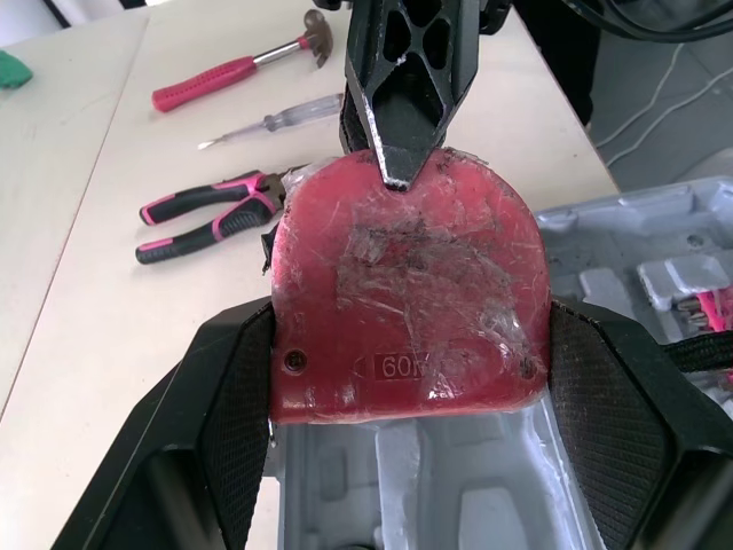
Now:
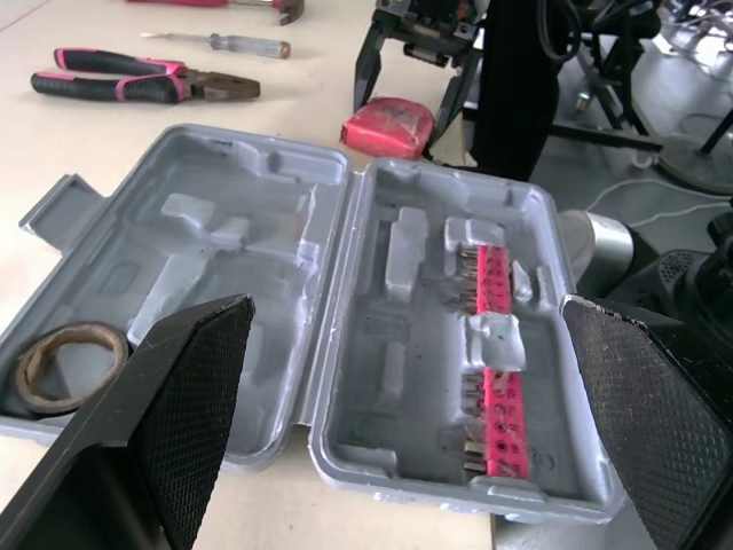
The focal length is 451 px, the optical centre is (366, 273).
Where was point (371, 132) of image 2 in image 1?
hidden
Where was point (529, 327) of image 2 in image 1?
out of view
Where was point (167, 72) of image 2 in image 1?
[250, 191]
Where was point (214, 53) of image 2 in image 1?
[274, 135]
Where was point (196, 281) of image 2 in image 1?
[418, 461]
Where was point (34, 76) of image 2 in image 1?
[137, 251]
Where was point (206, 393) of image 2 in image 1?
on the gripper
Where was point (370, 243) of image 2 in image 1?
hidden
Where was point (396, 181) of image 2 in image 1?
[554, 235]
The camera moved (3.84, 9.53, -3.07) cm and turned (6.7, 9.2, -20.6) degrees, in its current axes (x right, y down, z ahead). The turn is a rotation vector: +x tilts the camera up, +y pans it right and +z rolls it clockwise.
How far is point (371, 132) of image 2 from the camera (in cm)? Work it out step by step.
Match in image 1: hidden, so can't triangulate
Depth by eye ~ 31.7 cm
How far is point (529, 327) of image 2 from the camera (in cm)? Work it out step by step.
Match in image 1: out of view, so can't triangulate
Depth by eye ~ 22.4 cm
